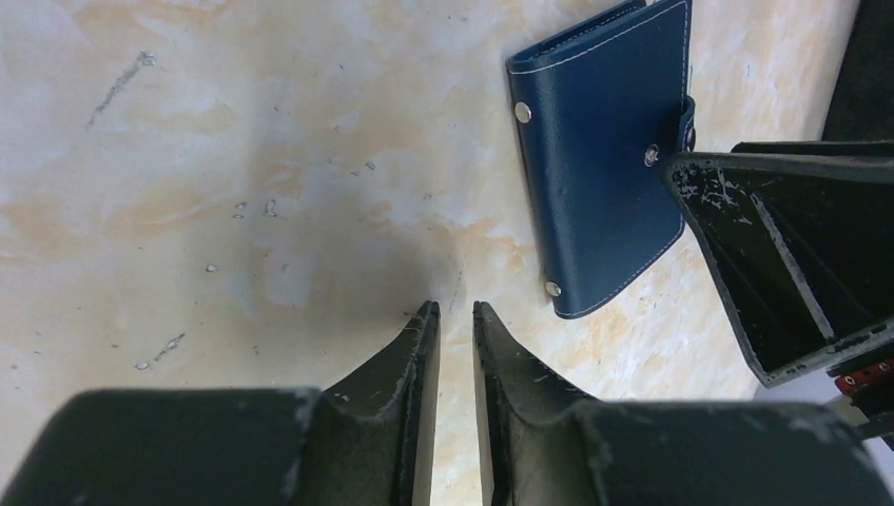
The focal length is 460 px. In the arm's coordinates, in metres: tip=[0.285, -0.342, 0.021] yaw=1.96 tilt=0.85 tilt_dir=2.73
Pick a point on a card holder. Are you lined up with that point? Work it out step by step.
Card holder: pixel (603, 105)
Going straight down, the gripper lands at: (439, 304)
Gap right in the image ≈ 0.054 m
Gap up in the image ≈ 0.064 m
Image right, in the arm's axes = (cos(yaw), sin(yaw)) = (cos(1.96), sin(1.96)) = (-0.379, 0.925)
Image up, in the arm's axes = (-sin(yaw), cos(yaw)) = (-0.925, -0.379)
Move = gap right × image right + gap up × image up = 0.054 × (-0.379, 0.925) + 0.064 × (-0.925, -0.379) = (-0.080, 0.026) m
Target = tip + move = (0.285, -0.342) + (-0.080, 0.026) = (0.205, -0.316) m
Length of the move = √((-0.080)² + 0.026²) = 0.084 m
Lined up (within 0.02 m)? 0.084 ≥ 0.02, so no
